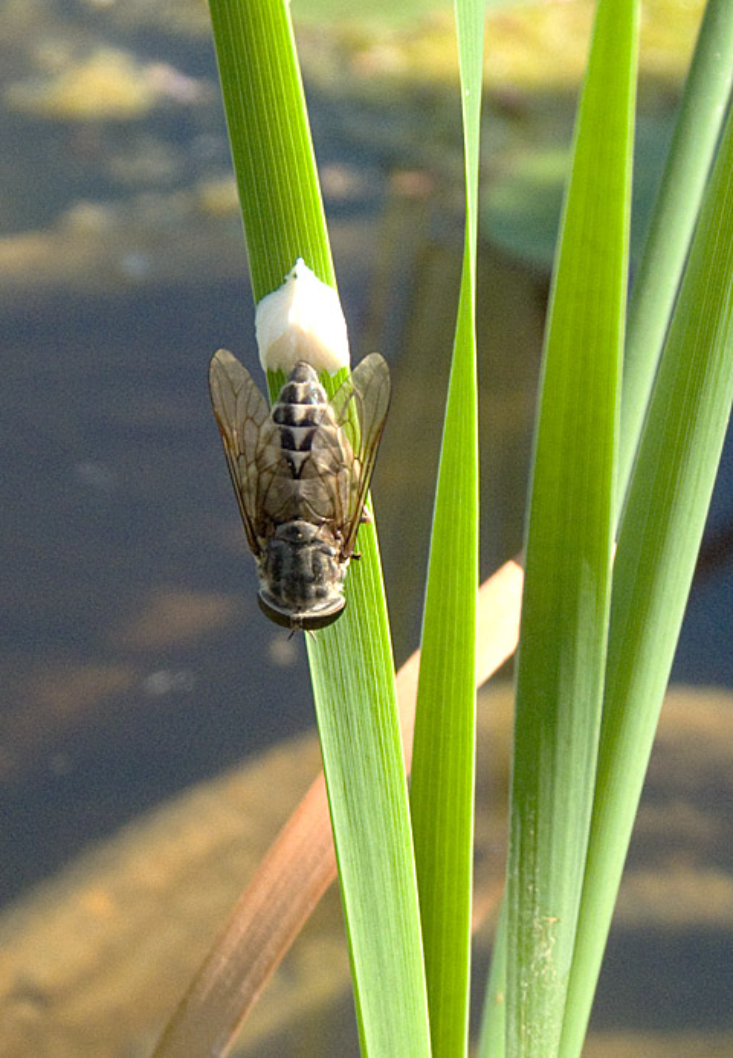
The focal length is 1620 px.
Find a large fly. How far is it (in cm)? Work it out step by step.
Location: (301, 478)
Edges: (298, 365), (304, 628)
Apparent size = sqrt((304 - 298)**2 + (628 - 365)**2) = 263 px
True size ~ 2.2 cm
Distance from the camera = focal length * true size / apparent size = 1620 * 2.2 / 263 = 13.6 cm
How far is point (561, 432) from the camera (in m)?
0.109
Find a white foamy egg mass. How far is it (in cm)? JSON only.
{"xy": [301, 324], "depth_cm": 11.6}
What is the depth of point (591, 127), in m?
0.103
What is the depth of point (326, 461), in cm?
13.4
